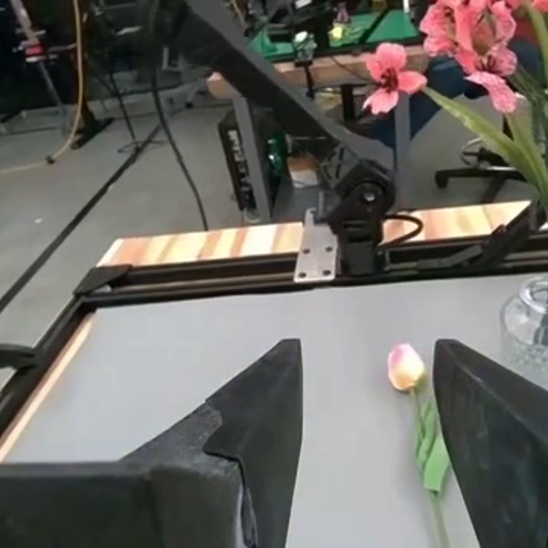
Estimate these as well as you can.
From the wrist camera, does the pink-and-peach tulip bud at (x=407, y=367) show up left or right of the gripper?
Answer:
right
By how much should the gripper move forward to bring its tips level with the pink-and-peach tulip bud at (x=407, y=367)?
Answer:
11.7 inches
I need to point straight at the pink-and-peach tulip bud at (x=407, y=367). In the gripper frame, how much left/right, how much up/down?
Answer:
right by 2.6 inches; down by 6.8 inches
